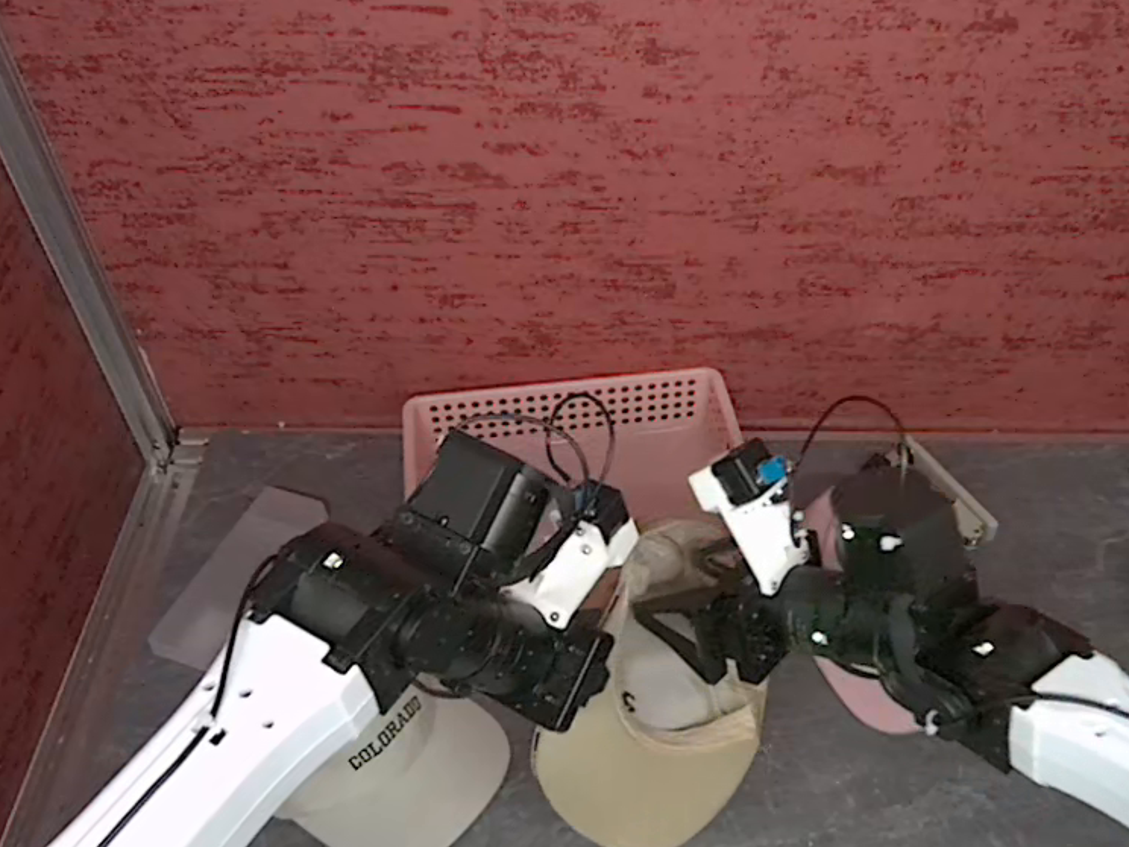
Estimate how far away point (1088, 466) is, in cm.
121.8
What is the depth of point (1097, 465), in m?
1.225
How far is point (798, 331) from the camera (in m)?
1.163
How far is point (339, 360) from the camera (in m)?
1.193
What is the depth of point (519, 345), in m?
1.180
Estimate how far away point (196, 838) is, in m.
0.443
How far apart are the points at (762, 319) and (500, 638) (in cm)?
63.8
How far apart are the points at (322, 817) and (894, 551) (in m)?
0.571
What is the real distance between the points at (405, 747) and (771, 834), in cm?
32.2
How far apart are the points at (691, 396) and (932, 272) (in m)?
0.283
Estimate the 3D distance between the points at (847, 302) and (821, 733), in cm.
44.4
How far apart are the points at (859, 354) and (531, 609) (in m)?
0.666
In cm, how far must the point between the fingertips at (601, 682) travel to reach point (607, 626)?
4.2
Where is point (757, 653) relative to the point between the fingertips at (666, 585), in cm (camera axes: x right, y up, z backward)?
5.6, -4.0, 8.1
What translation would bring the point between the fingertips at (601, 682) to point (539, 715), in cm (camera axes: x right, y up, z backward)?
-3.4, -0.6, 10.2
